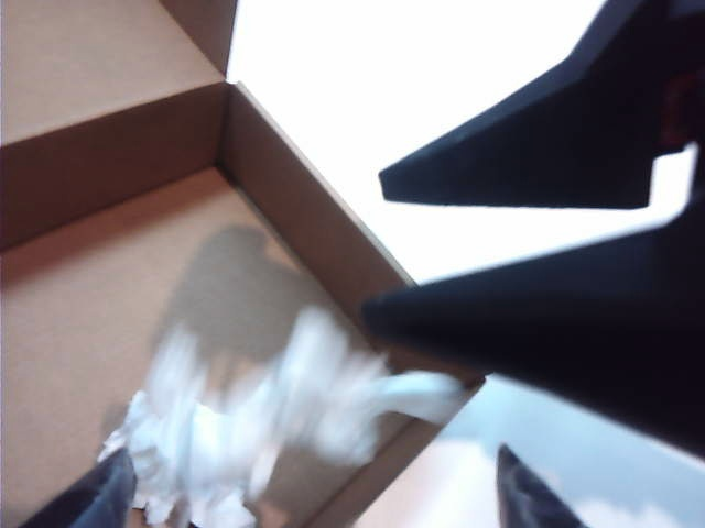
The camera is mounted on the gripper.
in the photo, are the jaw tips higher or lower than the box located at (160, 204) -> lower
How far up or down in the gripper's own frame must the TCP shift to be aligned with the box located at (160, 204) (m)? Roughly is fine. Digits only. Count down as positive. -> 0.02
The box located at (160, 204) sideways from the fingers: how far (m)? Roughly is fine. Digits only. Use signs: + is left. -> 0.10
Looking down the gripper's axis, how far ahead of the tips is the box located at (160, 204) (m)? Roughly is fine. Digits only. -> 0.18
